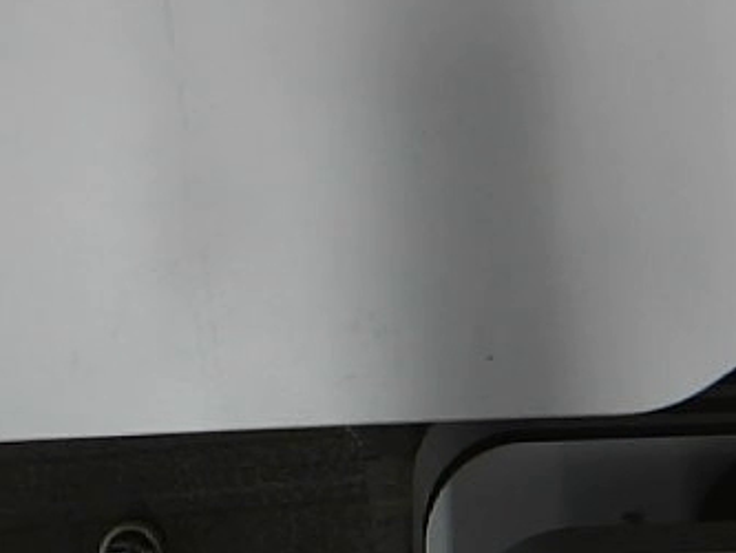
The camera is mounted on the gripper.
What depth would a depth sensor at the camera report for the spot at pixel (279, 253) in m? No need to be exact.
Depth: 0.31 m.
Please tell me the depth of the spot at pixel (398, 301) as seen from the camera. [m] No need to be exact.
0.31 m or so.
In this picture, how far from the camera is the spot at pixel (314, 98) in m? No need to be exact.
Its depth is about 0.30 m.
how far away is the spot at pixel (686, 124) from the spot at pixel (639, 76)
[m] No need to be exact.
Approximately 0.02 m.
